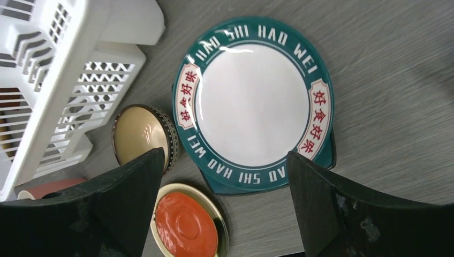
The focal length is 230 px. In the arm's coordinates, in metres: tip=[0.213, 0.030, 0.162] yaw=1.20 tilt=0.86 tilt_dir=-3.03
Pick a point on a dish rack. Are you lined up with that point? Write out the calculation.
Dish rack: pixel (73, 58)
Spot straight below the gripper: (281, 129)
Gap right in the picture ≈ -0.183 m
Gap up in the picture ≈ 0.076 m
Picture right, in the arm's axes = (cos(yaw), sin(yaw)) = (cos(1.20), sin(1.20)) = (0.362, 0.932)
Picture up, in the arm's axes = (-sin(yaw), cos(yaw)) = (-0.932, 0.362)
Move = gap right × picture right + gap up × picture up = -0.183 × (0.362, 0.932) + 0.076 × (-0.932, 0.362) = (-0.137, -0.143) m
Goal = tip + move = (0.213, 0.030) + (-0.137, -0.143) = (0.076, -0.113) m
Distance to move = √((-0.137)² + (-0.143)²) = 0.198 m
Lined up (within 0.02 m)? 0.198 ≥ 0.02, so no
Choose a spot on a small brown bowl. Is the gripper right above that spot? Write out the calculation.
Small brown bowl: pixel (144, 131)
Spot straight below the gripper: (281, 129)
Gap right in the picture ≈ -0.199 m
Gap up in the picture ≈ -0.014 m
Picture right, in the arm's axes = (cos(yaw), sin(yaw)) = (cos(1.20), sin(1.20)) = (0.362, 0.932)
Picture up, in the arm's axes = (-sin(yaw), cos(yaw)) = (-0.932, 0.362)
Move = gap right × picture right + gap up × picture up = -0.199 × (0.362, 0.932) + (-0.014) × (-0.932, 0.362) = (-0.059, -0.191) m
Goal = tip + move = (0.213, 0.030) + (-0.059, -0.191) = (0.154, -0.161) m
Distance to move = √((-0.059)² + (-0.191)²) = 0.200 m
Lined up (within 0.02 m)? 0.200 ≥ 0.02, so no
